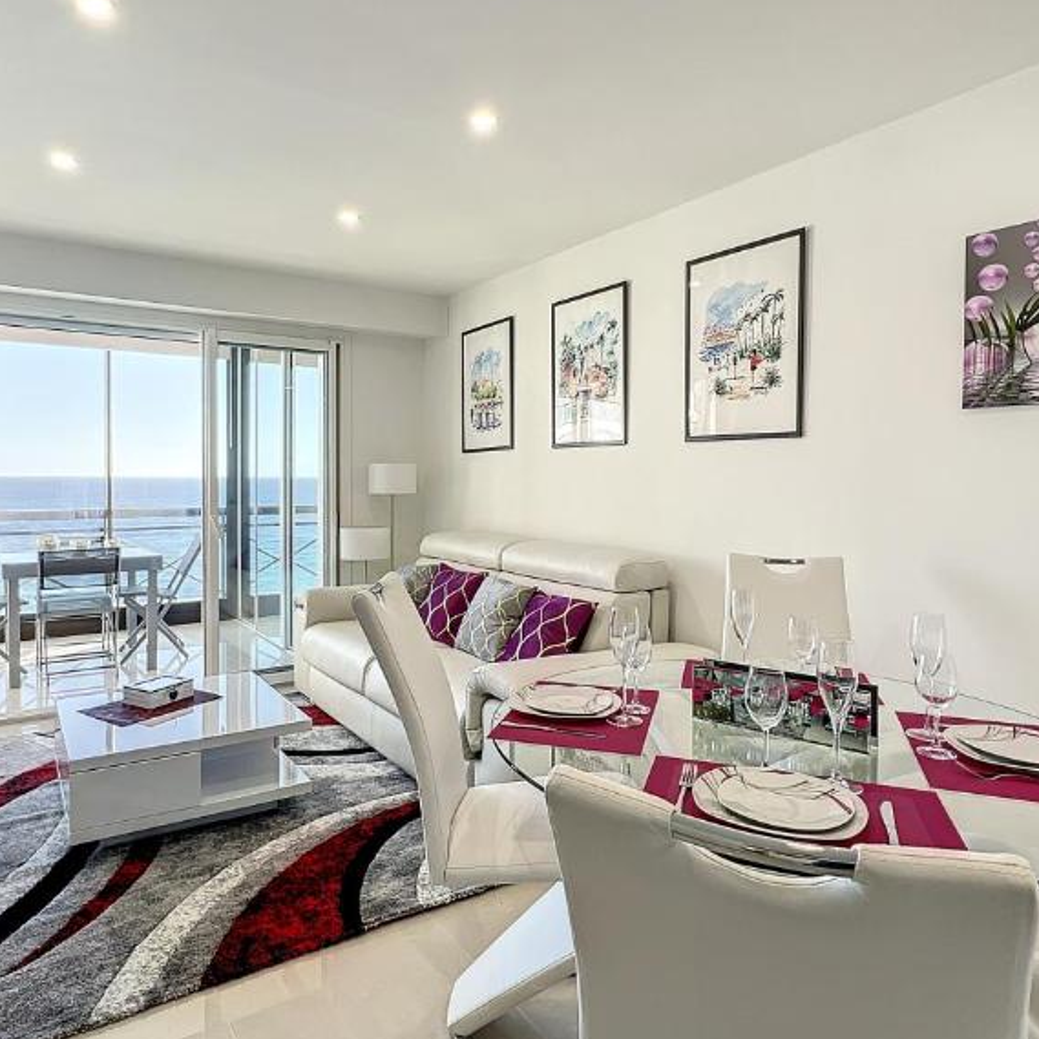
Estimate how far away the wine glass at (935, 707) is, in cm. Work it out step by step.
Opposite edges: (923, 656), (940, 758)
Actual size ≈ 22.3 cm
Size in pixels = √((940 - 923)² + (758 - 656)²) = 103 px
Focal length ≈ 790 px
Distance = focal length · actual size / size in pixels = 790 · 22.3 / 103 = 171.0 cm
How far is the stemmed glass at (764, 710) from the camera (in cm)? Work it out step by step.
Opposite edges: (766, 668), (766, 766)
Actual size ≈ 20.1 cm
Size in pixels = 766 - 668 = 98 px
Distance = focal length · actual size / size in pixels = 790 · 20.1 / 98 = 162.0 cm
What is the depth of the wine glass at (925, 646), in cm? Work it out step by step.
Opposite edges: (927, 613), (927, 672)
Actual size ≈ 13.2 cm
Size in pixels = 672 - 613 = 59 px
Distance = focal length · actual size / size in pixels = 790 · 13.2 / 59 = 176.7 cm
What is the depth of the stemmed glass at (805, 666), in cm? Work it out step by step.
Opposite edges: (791, 615), (808, 721)
Actual size ≈ 26.9 cm
Size in pixels = √((808 - 791)² + (721 - 615)²) = 107 px
Distance = focal length · actual size / size in pixels = 790 · 26.9 / 107 = 198.6 cm
